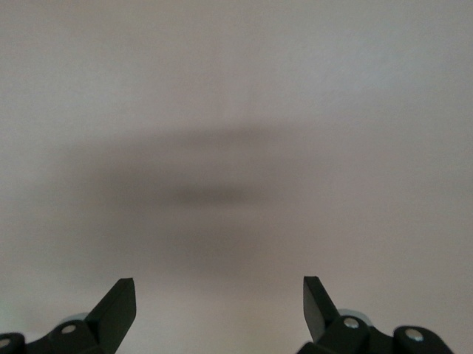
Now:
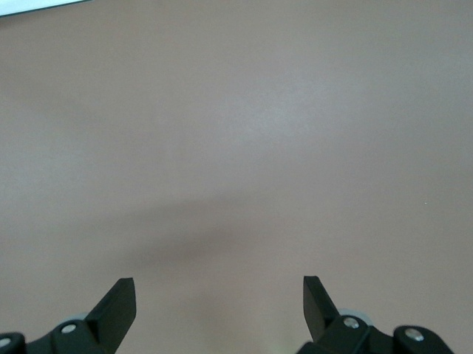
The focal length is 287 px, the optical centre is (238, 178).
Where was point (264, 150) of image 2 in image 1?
[368, 129]
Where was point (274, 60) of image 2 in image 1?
out of view
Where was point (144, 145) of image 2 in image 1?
[193, 96]
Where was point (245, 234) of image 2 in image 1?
[313, 239]
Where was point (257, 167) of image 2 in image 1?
[351, 152]
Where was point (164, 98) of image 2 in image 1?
[231, 27]
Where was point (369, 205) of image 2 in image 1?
out of view
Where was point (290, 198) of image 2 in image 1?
[390, 204]
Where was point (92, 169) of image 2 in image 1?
[122, 119]
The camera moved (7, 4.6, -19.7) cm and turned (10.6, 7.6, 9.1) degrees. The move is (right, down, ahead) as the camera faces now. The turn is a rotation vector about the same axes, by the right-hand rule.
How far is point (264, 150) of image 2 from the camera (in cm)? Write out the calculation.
Same point in image 1: (368, 129)
Lens distortion: small
Corrected for the turn = (368, 129) rotated by (-10.6, -7.6, -9.1) degrees = (318, 168)
Shift in x = 318 - 264 = 54 px
Pixels from centre = 318 - 238 = 80 px
Depth = (focal length * move right - pixels from centre * move ahead) / shift = (287 * 7 - 80 * (-19.7)) / 54 = (2009 - (-1576)) / 54 = 3585 / 54 = 66.4 cm
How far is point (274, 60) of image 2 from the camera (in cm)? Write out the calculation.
Same point in image 1: out of view, so can't triangulate
Estimated depth: about 63.1 cm
